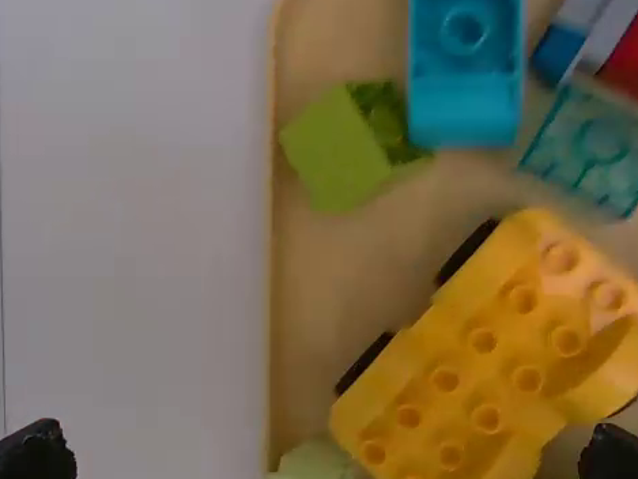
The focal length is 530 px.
If sunlight bounced off a mirror at the yellow car and landed on the teal block @ 596,144, which way in the frame would the reflected light travel, left or right? Answer in JSON. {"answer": "right"}
When the teal block @ 596,144 is pulled away from the yellow car, which side of the teal block @ 596,144 goes first, left or right? Answer in JSON. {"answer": "right"}
Sweeping a ruler's edge top-to-bottom across the picture, which object does it meet first, the teal block @ 596,144 or the yellow car? Answer in JSON. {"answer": "the teal block"}
